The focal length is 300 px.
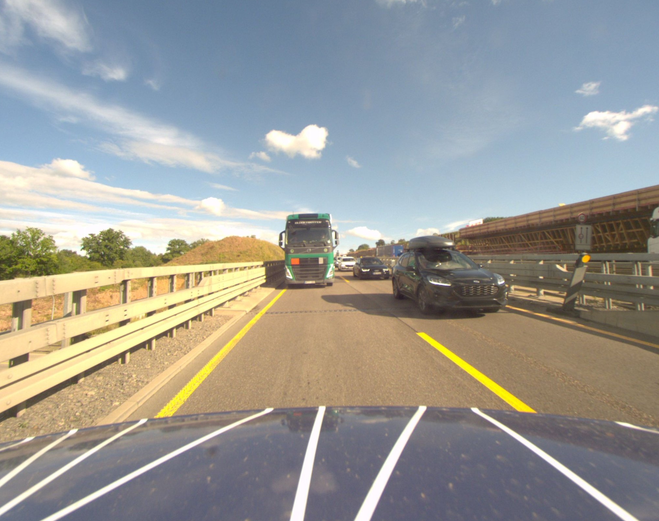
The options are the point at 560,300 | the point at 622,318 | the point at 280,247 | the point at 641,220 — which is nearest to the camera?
the point at 622,318

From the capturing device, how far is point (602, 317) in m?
6.93

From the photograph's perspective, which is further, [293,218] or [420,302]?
[293,218]

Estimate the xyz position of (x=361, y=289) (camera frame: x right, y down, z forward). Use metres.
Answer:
(1.48, 1.40, 14.39)

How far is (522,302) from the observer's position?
9.05 meters

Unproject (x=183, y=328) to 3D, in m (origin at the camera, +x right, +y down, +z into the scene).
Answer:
(-2.64, 1.21, 5.28)

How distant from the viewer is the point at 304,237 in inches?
637

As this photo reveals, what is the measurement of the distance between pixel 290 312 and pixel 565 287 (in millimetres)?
7469

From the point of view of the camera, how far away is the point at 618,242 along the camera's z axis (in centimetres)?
2511

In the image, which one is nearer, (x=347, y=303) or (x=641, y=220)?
(x=347, y=303)

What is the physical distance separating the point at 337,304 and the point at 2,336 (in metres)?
8.02

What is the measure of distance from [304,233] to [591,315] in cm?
1135

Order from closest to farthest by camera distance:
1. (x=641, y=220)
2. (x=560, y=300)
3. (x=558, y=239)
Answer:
(x=560, y=300) → (x=641, y=220) → (x=558, y=239)

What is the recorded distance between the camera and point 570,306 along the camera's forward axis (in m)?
6.87

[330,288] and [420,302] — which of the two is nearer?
[420,302]

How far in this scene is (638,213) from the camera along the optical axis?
71.6 feet

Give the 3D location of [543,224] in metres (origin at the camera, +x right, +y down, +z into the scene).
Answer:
(21.27, -3.58, 30.17)

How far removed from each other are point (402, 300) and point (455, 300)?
12.4 feet

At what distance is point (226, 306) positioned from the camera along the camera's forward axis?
825 centimetres

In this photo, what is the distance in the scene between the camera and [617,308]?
733 centimetres

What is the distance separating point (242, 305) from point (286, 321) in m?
2.87

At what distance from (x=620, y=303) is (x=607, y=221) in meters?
25.5

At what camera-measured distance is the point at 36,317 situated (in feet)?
8.78
